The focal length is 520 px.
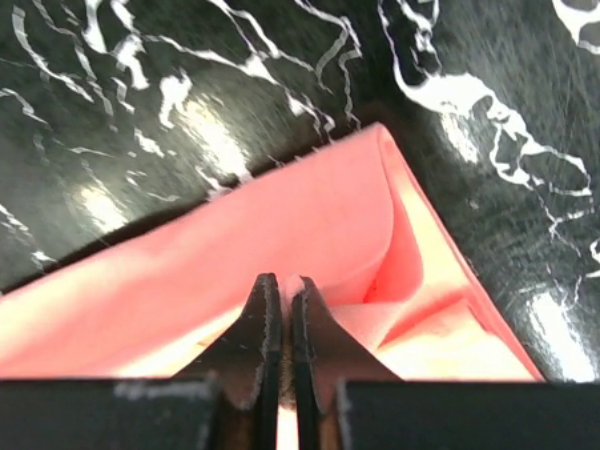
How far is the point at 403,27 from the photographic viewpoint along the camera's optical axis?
7.02 inches

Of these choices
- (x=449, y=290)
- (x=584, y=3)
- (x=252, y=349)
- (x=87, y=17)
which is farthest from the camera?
(x=449, y=290)

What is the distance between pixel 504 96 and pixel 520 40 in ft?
0.064

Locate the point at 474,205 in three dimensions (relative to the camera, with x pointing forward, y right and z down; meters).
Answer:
(0.208, 0.069, -0.008)

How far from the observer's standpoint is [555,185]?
0.200 metres

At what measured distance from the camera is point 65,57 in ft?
0.651

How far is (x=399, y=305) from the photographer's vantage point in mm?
194

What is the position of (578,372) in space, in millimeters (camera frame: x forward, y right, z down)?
(245, 131, 69)

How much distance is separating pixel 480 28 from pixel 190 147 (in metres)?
0.116

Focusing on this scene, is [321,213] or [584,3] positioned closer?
[584,3]

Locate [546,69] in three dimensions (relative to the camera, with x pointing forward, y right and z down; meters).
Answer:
(0.179, 0.085, -0.054)

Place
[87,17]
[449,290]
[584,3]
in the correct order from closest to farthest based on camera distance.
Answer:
[584,3] < [87,17] < [449,290]

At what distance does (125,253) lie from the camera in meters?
0.237

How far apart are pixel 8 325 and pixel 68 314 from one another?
39mm

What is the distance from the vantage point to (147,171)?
0.715 feet

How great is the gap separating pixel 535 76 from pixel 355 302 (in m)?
0.105

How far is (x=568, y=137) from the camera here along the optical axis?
19.0cm

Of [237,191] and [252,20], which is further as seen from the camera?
[237,191]

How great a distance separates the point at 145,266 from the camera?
234 mm

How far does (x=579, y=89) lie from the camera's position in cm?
18.1

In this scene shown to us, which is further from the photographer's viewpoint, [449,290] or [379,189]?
[449,290]

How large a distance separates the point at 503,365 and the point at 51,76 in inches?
8.96

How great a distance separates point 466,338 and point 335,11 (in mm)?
146
